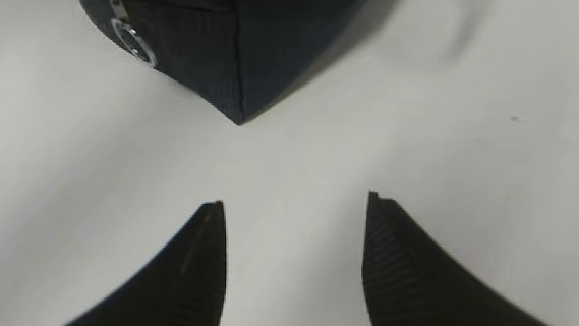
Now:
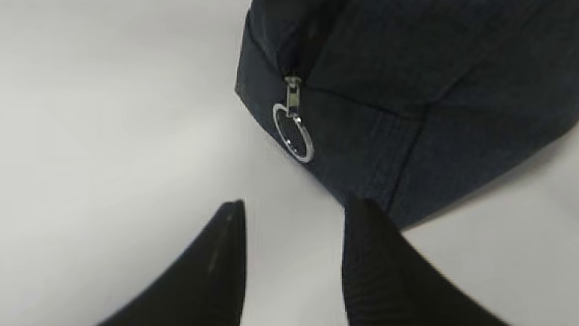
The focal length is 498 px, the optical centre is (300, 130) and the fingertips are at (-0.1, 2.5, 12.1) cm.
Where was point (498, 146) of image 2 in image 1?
[309, 19]
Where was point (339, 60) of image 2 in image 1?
out of view
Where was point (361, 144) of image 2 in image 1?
[195, 42]
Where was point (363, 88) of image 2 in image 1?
out of view
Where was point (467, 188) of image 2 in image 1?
[303, 63]
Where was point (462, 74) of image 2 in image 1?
out of view
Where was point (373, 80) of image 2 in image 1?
out of view
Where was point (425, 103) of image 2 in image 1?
out of view
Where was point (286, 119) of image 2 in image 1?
[124, 32]
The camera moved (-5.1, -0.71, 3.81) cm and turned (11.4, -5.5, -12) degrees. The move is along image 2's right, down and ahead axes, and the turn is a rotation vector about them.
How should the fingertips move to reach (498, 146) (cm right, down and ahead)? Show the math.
Match in image 1: (309, 19)
Lens distortion: small
With the camera's turn undone = (309, 19) rotated by (-11.4, 5.5, 12) degrees = (368, 128)
Disparity in x = 368 - 498 = -130 px
Pixels from centre = 368 - 300 = 68 px
Depth = (focal length · move right - pixels from centre · move ahead) / disparity = (498 · (-5.1) - 68 · 3.81) / (-130) = (-2539.8 - 259.08) / (-130) = -2798.88 / (-130) = 21.5 cm
Right of the camera = (x - centre x) · depth / focal length = (498 - 300) · 21.5 / 498 = 8.5 cm
Down from the camera = (y - centre y) · depth / focal length = (146 - 130) · 21.5 / 498 = 0.7 cm
From the fingertips = (right, down, depth) - fingertips = (8.5, 0.7, 21.5) - (-0.1, 2.5, 12.1) = (8.6, -1.8, 9.4) cm
Between the fingers? no
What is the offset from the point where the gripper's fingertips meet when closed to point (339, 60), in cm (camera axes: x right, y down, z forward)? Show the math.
Match in image 1: out of view, so can't triangulate
Depth by eye ≈ 18.8 cm
Right of the camera = (x - centre x) · depth / focal length = (339 - 300) · 18.8 / 498 = 1.5 cm
Down from the camera = (y - centre y) · depth / focal length = (60 - 130) · 18.8 / 498 = -2.6 cm
From the fingertips = (right, down, depth) - fingertips = (1.5, -2.6, 18.8) - (-0.1, 2.5, 12.1) = (1.6, -5.1, 6.7) cm
Between the fingers? no
